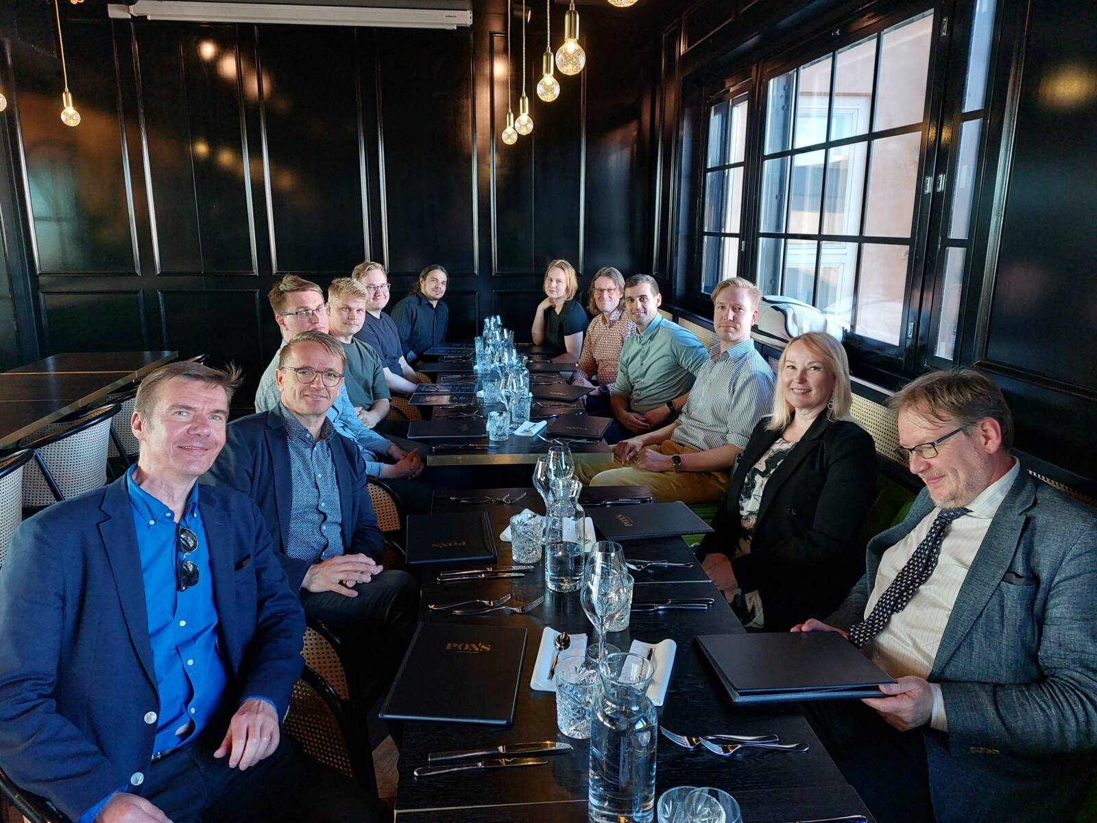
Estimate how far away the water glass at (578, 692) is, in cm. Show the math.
Opposite edges: (577, 655), (577, 739)
Actual span ≈ 14.5 cm
Span in pixels = 739 − 655 = 84 px
Focal length ≈ 760 px
Distance = focal length × actual span / span in pixels = 760 × 14.5 / 84 = 131.2 cm
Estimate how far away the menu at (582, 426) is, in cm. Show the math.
Opposite edges: (547, 424), (607, 428)
Actual span ≈ 25.7 cm
Span in pixels = √((607 − 547)² + (428 − 424)²) = 60 px
Distance = focal length × actual span / span in pixels = 760 × 25.7 / 60 = 325.5 cm
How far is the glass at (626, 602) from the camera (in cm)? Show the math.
Opposite edges: (632, 576), (609, 632)
Actual span ≈ 13.0 cm
Span in pixels = √((632 − 609)² + (632 − 576)²) = 61 px
Distance = focal length × actual span / span in pixels = 760 × 13.0 / 61 = 162.0 cm
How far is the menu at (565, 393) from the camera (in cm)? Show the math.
Opposite edges: (531, 384), (593, 390)
Actual span ≈ 31.5 cm
Span in pixels = √((593 − 531)² + (390 − 384)²) = 62 px
Distance = focal length × actual span / span in pixels = 760 × 31.5 / 62 = 386.1 cm
